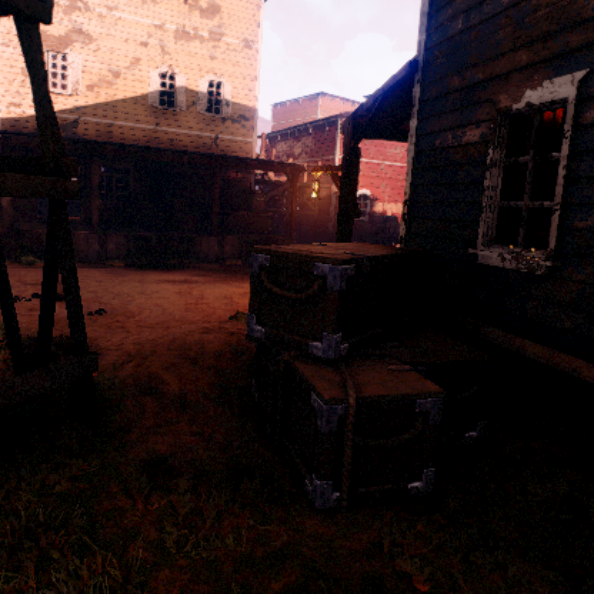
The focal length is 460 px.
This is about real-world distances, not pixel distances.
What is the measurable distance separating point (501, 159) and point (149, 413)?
4.43 meters

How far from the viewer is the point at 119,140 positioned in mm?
17306

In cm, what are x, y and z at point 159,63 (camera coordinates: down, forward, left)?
(-940, 1741, 555)

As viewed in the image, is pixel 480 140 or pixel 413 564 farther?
pixel 480 140

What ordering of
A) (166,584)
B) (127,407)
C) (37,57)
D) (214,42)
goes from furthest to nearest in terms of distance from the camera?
(214,42), (127,407), (37,57), (166,584)

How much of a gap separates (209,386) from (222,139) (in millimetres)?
16332

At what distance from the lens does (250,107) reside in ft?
64.4

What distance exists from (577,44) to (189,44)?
17581 mm

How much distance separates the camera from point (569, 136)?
3894 millimetres

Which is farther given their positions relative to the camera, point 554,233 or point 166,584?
point 554,233

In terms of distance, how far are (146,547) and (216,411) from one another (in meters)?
1.94

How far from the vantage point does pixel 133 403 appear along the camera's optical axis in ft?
15.6

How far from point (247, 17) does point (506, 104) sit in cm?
1791

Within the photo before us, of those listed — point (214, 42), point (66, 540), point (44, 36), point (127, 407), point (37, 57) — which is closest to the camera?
point (66, 540)

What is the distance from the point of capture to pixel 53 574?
251 centimetres

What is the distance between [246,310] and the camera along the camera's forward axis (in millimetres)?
9255

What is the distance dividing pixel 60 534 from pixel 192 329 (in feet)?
12.5

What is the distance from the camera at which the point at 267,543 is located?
3.05m

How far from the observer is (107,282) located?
11.2 m

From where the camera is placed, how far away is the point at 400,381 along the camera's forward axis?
365 centimetres

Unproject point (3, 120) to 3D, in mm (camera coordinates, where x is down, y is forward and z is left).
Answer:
(-6320, 15334, 10495)

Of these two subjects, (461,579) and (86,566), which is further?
(461,579)

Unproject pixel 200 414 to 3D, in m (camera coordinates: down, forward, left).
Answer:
(1.19, 4.73, 1.00)
